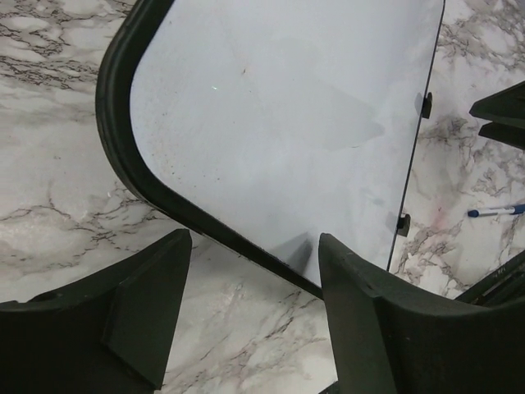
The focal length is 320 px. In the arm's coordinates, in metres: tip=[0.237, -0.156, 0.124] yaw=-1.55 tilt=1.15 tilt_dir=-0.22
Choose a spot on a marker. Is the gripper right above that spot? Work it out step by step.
Marker: at (484, 213)
Going straight down, the gripper lands at: (189, 252)
Offset right in the image ≈ 0.399 m
Offset up in the image ≈ 0.060 m
Image right, in the arm's axes = (cos(yaw), sin(yaw)) = (cos(-1.55), sin(-1.55)) = (0.021, -1.000)
Image up, in the arm's axes = (-sin(yaw), cos(yaw)) = (1.000, 0.021)
Move = offset right × image right + offset up × image up = 0.399 × (0.021, -1.000) + 0.060 × (1.000, 0.021) = (0.068, -0.398) m
Goal = tip + move = (0.237, -0.156) + (0.068, -0.398) = (0.305, -0.554) m
Length of the move = √(0.068² + (-0.398)²) = 0.404 m
Lined up (within 0.02 m)? 0.404 ≥ 0.02, so no
